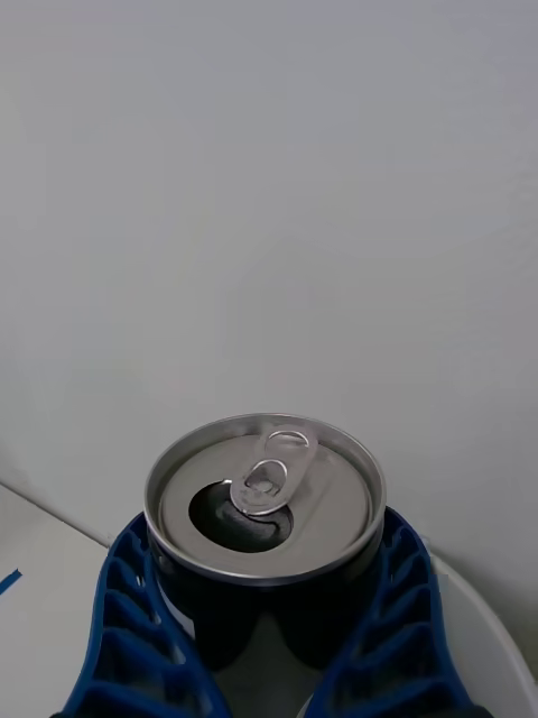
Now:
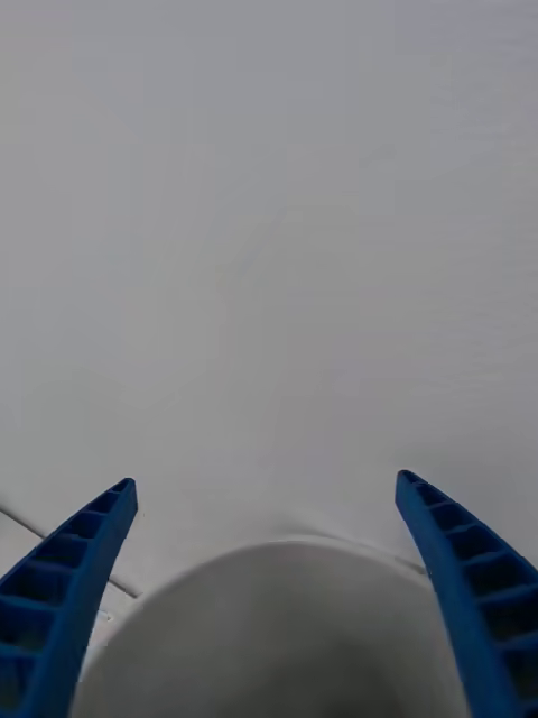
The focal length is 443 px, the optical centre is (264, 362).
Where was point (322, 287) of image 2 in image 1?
[329, 301]
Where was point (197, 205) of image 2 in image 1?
[221, 232]
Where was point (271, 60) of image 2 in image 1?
[283, 116]
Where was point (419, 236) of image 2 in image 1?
[408, 259]
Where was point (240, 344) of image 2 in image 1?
[259, 349]
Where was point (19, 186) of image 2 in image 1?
[61, 214]
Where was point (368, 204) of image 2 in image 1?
[365, 233]
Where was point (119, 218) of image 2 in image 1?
[152, 241]
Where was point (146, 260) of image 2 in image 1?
[175, 278]
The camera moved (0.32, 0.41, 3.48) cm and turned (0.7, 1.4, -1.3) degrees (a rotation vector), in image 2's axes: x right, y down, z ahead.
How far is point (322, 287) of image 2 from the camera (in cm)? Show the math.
Same point in image 1: (329, 301)
Lens distortion: small
With the camera's turn undone = (329, 301) rotated by (-0.7, -1.4, 1.3) degrees = (319, 308)
Shift in y = 308 - 287 = 21 px
Pixels from centre = 308 - 362 = -54 px
Depth = (focal length * move down - pixels from centre * move ahead) / shift = (443 * 0.41 - (-54) * 3.48) / 21 = (181.63 - (-187.92)) / 21 = 369.55 / 21 = 17.6 cm
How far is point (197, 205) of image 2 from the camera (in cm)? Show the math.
Same point in image 1: (221, 232)
Lens distortion: small
With the camera's turn undone = (221, 232) rotated by (-0.7, -1.4, 1.3) degrees = (213, 236)
Shift in y = 236 - 205 = 31 px
Pixels from centre = 236 - 362 = -126 px
Depth = (focal length * move down - pixels from centre * move ahead) / shift = (443 * 0.41 - (-126) * 3.48) / 31 = (181.63 - (-438.48)) / 31 = 620.11 / 31 = 20.0 cm
